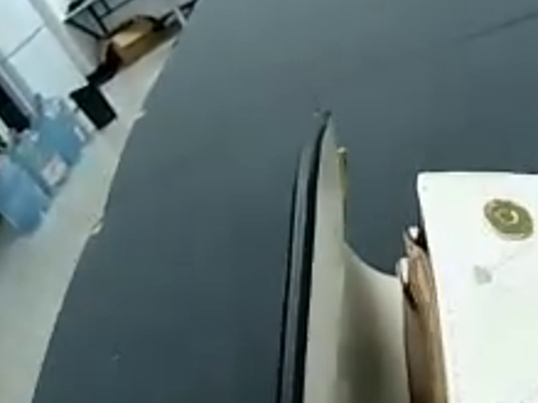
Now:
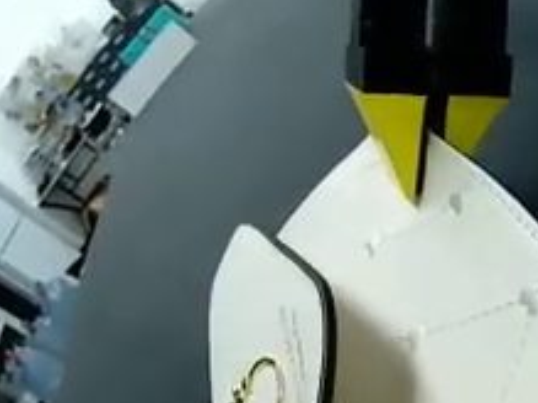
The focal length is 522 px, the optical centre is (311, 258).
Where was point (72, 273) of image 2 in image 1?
[74, 99]
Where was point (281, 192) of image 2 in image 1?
[474, 146]
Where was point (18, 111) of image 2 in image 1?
out of view
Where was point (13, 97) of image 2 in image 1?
out of view
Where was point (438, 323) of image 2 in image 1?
out of view
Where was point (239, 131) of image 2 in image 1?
[399, 51]
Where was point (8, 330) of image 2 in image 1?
out of view
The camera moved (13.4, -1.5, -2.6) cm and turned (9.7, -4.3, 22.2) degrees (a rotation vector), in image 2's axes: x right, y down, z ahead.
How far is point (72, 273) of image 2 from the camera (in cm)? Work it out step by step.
Match in image 1: (74, 99)
Lens distortion: too large to triangulate
Depth ≈ 391.6 cm
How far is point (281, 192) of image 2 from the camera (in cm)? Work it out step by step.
Match in image 1: (474, 146)
Lens distortion: too large to triangulate
Depth ≈ 37.7 cm
